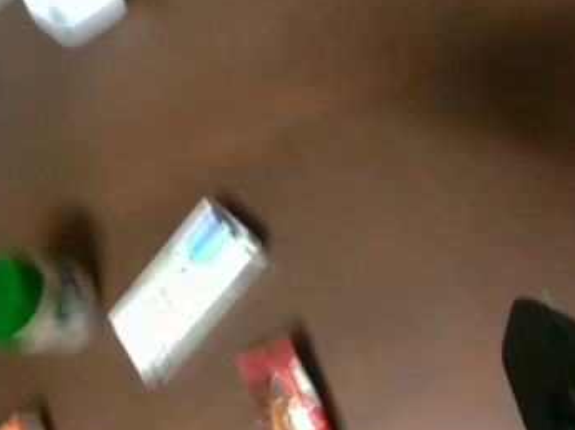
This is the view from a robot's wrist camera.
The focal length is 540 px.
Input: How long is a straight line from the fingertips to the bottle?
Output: 33.3 centimeters
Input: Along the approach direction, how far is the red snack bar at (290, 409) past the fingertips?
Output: 16.9 centimeters
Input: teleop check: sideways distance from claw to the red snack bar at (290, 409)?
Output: right 4.5 centimeters
